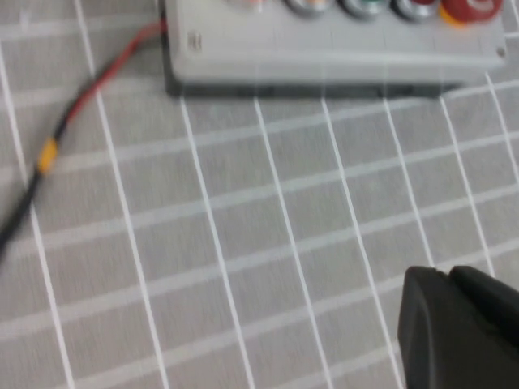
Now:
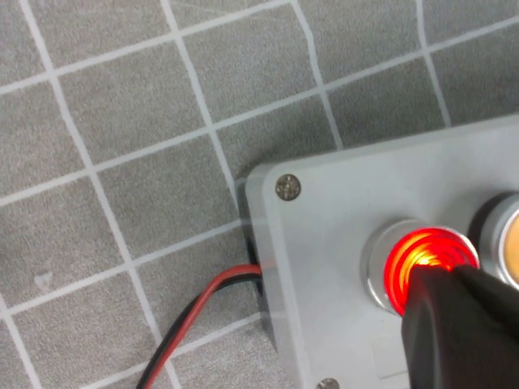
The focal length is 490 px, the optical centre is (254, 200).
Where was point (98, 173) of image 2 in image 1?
out of view
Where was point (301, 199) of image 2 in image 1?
out of view
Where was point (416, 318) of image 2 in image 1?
on the gripper
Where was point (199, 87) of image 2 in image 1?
out of view
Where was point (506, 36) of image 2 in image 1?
out of view
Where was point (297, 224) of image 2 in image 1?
out of view
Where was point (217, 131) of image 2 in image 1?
out of view
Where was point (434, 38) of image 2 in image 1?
out of view
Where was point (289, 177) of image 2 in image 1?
out of view
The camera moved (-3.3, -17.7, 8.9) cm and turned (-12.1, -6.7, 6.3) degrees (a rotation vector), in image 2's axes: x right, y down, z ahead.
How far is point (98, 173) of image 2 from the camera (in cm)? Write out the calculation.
In image 1: out of view, so can't triangulate
Estimated depth: about 18.9 cm
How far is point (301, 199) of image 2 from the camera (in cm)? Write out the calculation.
In image 1: out of view, so can't triangulate
Estimated depth: about 13.3 cm
